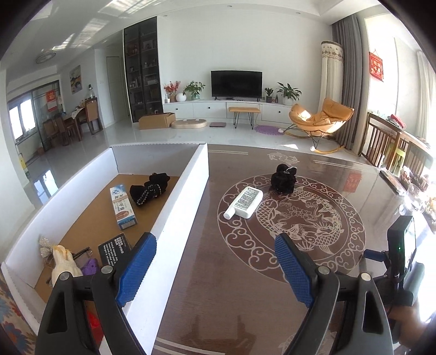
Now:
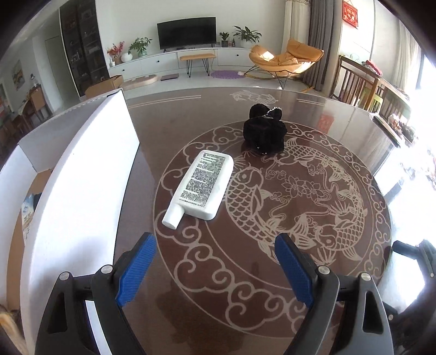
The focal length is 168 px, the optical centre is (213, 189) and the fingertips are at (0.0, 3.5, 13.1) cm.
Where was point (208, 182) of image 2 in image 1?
[248, 201]
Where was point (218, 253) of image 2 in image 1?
[249, 233]
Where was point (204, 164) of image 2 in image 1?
[248, 193]
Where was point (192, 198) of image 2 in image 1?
[240, 206]
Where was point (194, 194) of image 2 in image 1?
[241, 205]
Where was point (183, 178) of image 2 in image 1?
[235, 198]
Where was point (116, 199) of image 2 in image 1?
[197, 201]
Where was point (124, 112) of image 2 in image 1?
[206, 157]
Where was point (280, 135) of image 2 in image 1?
[291, 183]
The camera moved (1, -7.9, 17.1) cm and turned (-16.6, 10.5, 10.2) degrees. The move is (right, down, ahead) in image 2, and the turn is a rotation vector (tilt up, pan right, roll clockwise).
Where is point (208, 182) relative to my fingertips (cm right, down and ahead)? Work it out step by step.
Match in image 1: (248, 201)
Lens distortion: small
Corrected for the turn = (248, 201) rotated by (16.6, -10.5, -10.2) degrees = (214, 148)
Shift in y = 148 - 182 = -34 px
Pixels from centre = 148 - 189 = -41 px
Depth = (focal length · move down - pixels from centre · move ahead) / shift = (168 · (-7.9) - (-41) · 17.1) / (-34) = (-1327.2 - (-701.1)) / (-34) = -626.1 / (-34) = 18.4 cm
Right of the camera = (x - centre x) · depth / focal length = (208 - 213) · 18.4 / 168 = -0.5 cm
Down from the camera = (y - centre y) · depth / focal length = (182 - 189) · 18.4 / 168 = -0.8 cm
From the fingertips = (right, down, depth) - fingertips = (-0.5, -0.8, 18.4) - (0.0, 3.5, 13.1) = (-0.5, -4.3, 5.3) cm
Between the fingers? no
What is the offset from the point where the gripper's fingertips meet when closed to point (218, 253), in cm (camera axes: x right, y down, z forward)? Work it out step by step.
Match in image 1: (249, 233)
Lens distortion: small
Corrected for the turn = (249, 233) rotated by (16.6, -10.5, -10.2) degrees = (220, 179)
Shift in y = 179 - 253 = -74 px
Pixels from centre = 179 - 189 = -10 px
Depth = (focal length · move down - pixels from centre · move ahead) / shift = (168 · (-7.9) - (-10) · 17.1) / (-74) = (-1327.2 - (-171)) / (-74) = -1156.2 / (-74) = 15.6 cm
Right of the camera ≈ 0.5 cm
Down from the camera ≈ 6.2 cm
From the fingertips = (right, down, depth) - fingertips = (0.5, 6.2, 15.6) - (0.0, 3.5, 13.1) = (0.5, 2.7, 2.5) cm
Between the fingers? no
